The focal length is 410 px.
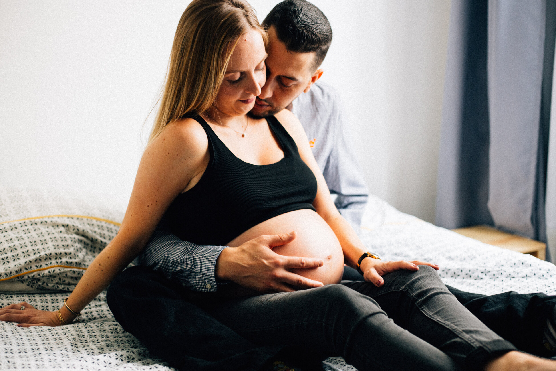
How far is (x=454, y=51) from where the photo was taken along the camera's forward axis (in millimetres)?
2076

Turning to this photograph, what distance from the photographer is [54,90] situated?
5.00 feet

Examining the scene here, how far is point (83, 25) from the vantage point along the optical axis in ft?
5.05

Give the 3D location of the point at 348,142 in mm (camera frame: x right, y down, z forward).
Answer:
(297, -182, 1706)

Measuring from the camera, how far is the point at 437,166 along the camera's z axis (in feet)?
7.86

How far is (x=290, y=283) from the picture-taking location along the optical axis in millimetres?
887

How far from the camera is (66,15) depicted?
151cm

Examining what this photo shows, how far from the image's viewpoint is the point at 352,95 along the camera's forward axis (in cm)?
214

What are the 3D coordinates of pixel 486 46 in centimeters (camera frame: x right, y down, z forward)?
(108, -72, 210)

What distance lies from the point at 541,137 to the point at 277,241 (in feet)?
5.21

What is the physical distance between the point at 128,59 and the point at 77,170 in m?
0.48

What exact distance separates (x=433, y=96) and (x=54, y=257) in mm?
2042

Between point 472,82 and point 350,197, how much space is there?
106 cm

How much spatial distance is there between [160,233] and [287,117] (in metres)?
0.52

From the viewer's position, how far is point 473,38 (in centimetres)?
210

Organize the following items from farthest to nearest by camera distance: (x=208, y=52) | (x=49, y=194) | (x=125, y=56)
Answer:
(x=125, y=56) > (x=49, y=194) > (x=208, y=52)

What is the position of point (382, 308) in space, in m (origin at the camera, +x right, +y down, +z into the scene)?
(0.23, 0.27, 0.90)

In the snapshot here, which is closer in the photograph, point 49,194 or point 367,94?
point 49,194

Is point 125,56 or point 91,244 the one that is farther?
point 125,56

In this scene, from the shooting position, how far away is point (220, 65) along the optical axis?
920 millimetres

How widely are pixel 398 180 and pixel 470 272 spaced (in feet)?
3.86

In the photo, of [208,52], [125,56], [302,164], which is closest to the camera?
[208,52]
